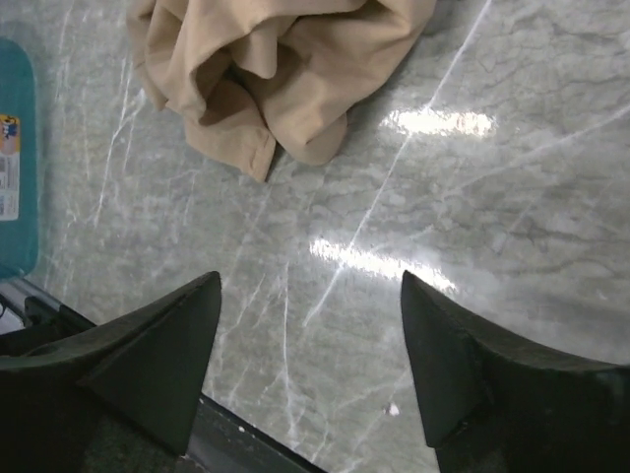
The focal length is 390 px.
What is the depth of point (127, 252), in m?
0.400
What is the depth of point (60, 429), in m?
0.062
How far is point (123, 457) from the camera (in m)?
0.081
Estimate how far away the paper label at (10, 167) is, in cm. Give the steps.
True size ≈ 12.4 cm
Endpoints: (10, 116), (10, 220)
Size in pixels = 220 - 116 = 104 px
Depth = focal length × true size / size in pixels = 390 × 12.4 / 104 = 46.5 cm
